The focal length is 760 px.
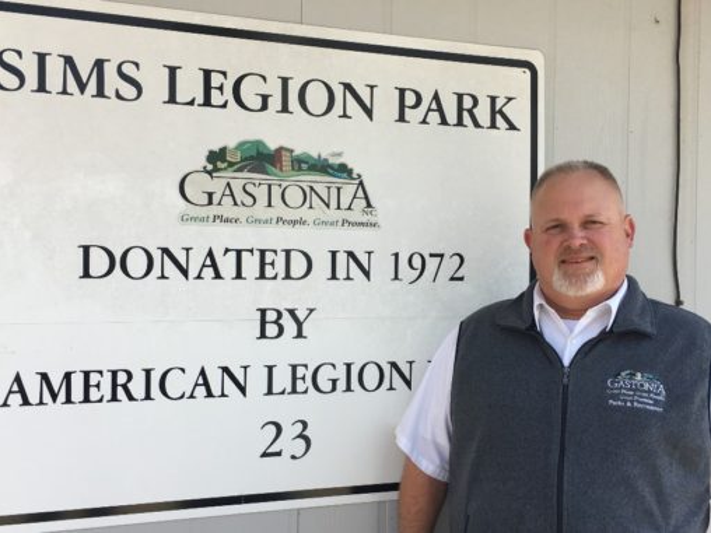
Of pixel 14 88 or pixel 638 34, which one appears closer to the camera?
pixel 14 88

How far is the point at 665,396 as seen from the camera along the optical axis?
1.33 metres

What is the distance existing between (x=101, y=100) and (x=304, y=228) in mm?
459

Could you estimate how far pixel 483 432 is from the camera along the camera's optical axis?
1.41 m

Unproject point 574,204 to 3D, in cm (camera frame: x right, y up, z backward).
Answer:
(42, 12, -145)

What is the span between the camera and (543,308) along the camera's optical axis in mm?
1464

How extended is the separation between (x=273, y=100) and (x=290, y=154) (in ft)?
0.38

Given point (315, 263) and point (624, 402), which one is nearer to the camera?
point (624, 402)

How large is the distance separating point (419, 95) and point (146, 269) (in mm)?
684

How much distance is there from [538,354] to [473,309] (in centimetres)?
31

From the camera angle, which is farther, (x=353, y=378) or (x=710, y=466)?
(x=353, y=378)

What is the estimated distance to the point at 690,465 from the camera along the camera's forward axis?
133 cm

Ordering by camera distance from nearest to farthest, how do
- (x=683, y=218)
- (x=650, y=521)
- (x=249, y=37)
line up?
(x=650, y=521) < (x=249, y=37) < (x=683, y=218)

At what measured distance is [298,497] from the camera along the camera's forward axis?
5.21 feet

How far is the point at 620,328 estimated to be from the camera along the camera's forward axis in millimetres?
1374

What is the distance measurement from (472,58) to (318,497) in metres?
1.01

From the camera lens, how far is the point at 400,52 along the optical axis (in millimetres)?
1648

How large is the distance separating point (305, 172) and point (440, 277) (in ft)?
1.22

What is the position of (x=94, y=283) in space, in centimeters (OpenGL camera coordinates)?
(-49, -3, -146)

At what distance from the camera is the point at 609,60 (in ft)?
5.88

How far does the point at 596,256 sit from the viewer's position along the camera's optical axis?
1.43 metres

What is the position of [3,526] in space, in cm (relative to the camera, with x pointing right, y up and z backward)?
(-65, -48, -143)

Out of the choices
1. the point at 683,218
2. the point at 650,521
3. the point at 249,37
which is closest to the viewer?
the point at 650,521
